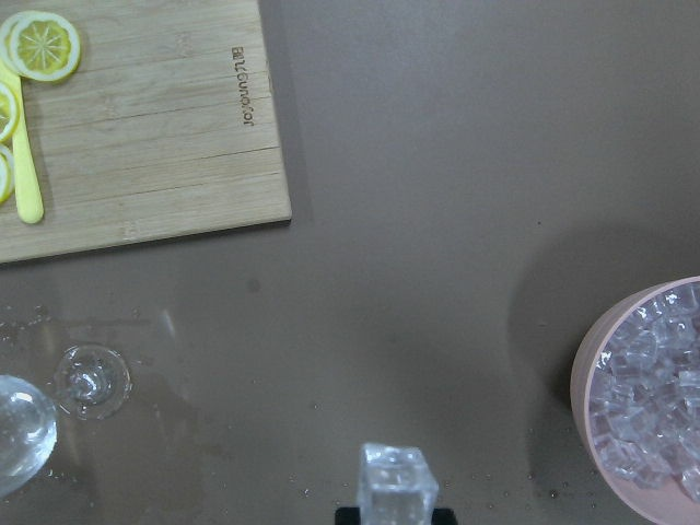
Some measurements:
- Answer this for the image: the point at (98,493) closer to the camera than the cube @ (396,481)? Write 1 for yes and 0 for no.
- 0
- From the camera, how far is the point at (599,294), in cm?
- 47.0 cm or so.
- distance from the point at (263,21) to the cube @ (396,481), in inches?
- Around 16.9 in.
